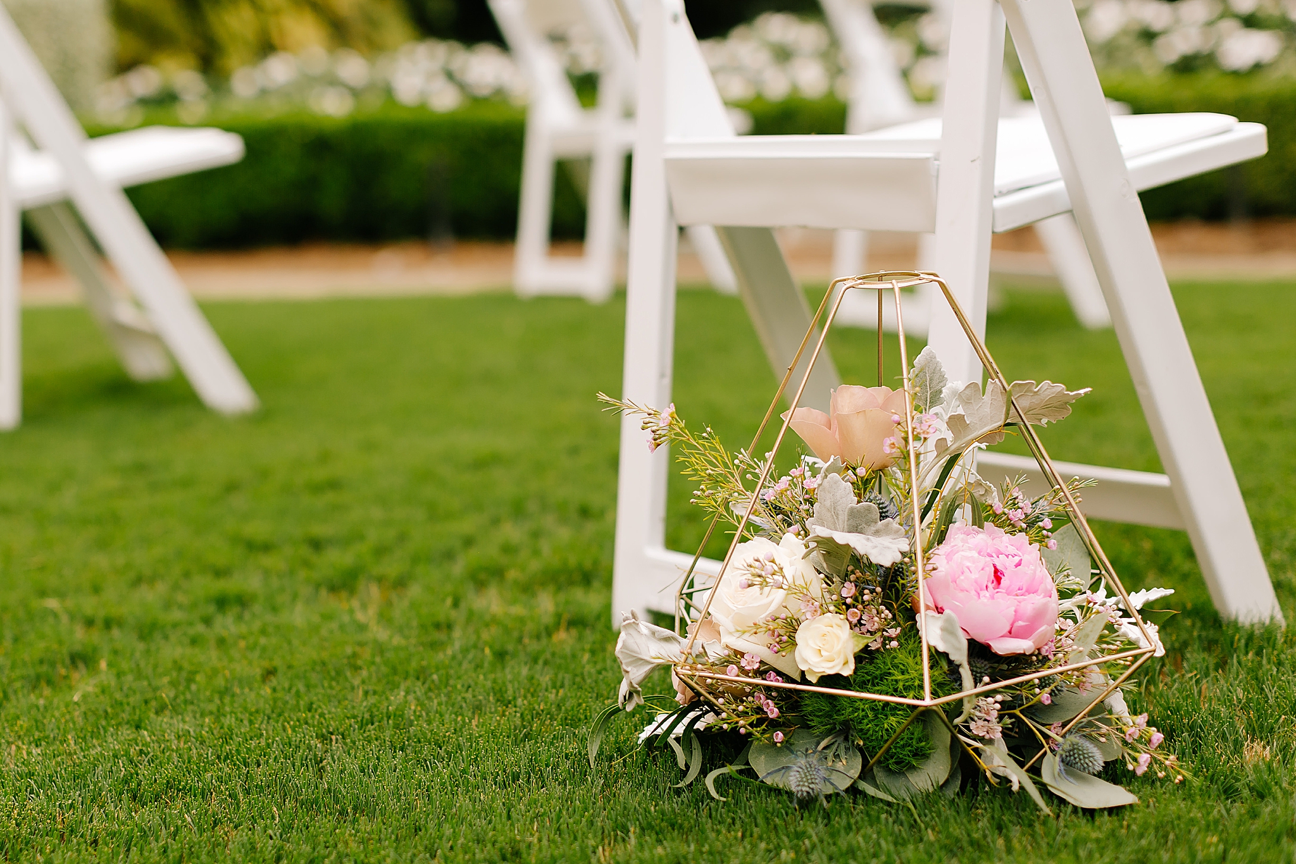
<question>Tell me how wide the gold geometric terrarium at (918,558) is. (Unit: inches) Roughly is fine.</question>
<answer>about 13 inches</answer>
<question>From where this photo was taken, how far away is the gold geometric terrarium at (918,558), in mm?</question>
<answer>about 1251 millimetres</answer>
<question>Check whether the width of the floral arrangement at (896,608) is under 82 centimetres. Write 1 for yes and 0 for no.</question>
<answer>1</answer>
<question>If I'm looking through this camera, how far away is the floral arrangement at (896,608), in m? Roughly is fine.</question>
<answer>about 1.32 metres</answer>
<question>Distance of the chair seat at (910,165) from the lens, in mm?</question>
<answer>about 1418 millimetres</answer>
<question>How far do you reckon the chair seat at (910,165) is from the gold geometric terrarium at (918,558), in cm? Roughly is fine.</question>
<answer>about 35 centimetres</answer>
